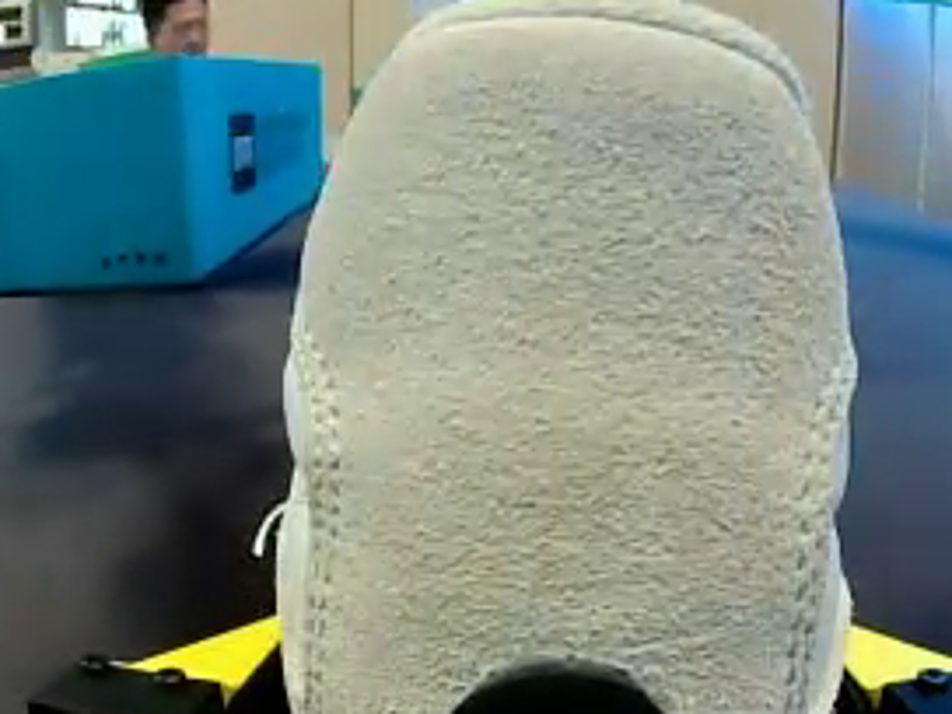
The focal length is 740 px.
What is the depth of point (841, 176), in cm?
217.8
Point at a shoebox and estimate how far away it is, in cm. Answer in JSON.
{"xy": [124, 176], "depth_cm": 38.3}
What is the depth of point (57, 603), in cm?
14.9
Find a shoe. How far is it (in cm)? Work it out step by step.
Position in the image: (568, 376)
Opposite edges: (284, 387), (844, 411)
Size in the image = √((844 - 284)² + (411 - 387)²) = 561 px
Physical size ≈ 6.3 cm
Distance = focal length · physical size / size in the image = 740 · 6.3 / 561 = 8.3 cm
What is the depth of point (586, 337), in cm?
7.6
